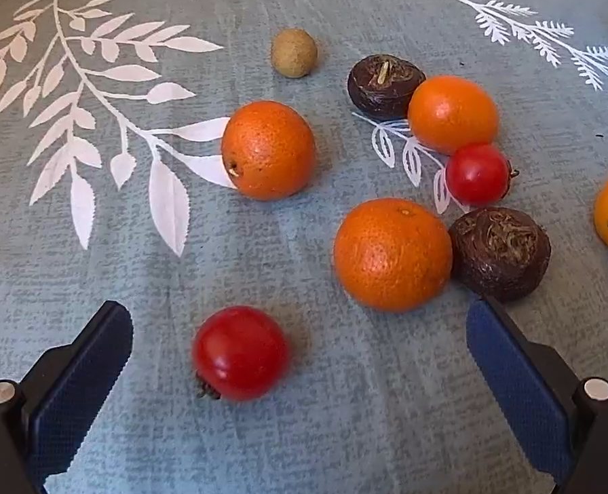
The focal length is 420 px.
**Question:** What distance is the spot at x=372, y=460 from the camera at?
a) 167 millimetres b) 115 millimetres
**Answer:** b) 115 millimetres

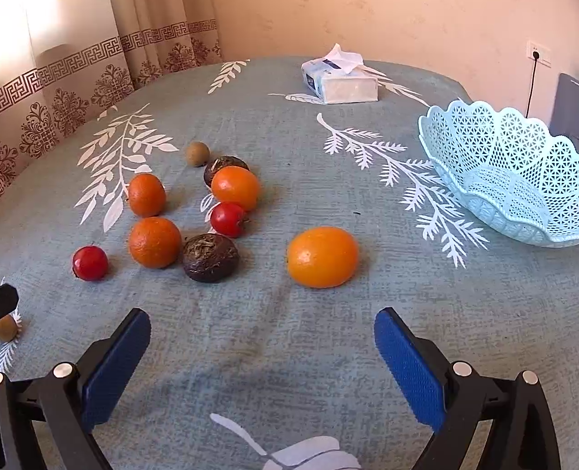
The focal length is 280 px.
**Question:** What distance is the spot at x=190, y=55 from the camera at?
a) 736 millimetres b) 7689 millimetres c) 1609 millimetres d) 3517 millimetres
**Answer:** a) 736 millimetres

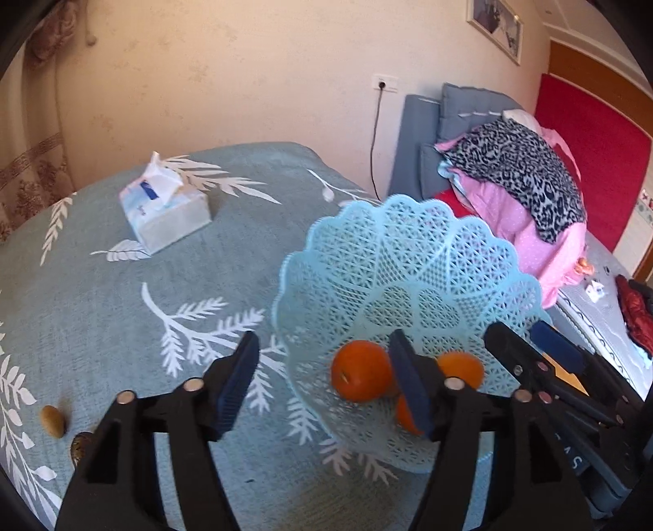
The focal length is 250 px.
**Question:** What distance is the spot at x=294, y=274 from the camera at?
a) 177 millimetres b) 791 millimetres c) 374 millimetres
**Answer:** a) 177 millimetres

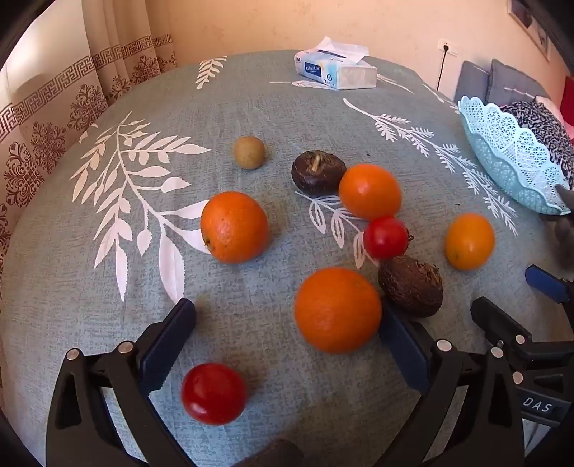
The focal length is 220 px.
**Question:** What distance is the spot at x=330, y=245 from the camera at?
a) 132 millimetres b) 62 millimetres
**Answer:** a) 132 millimetres

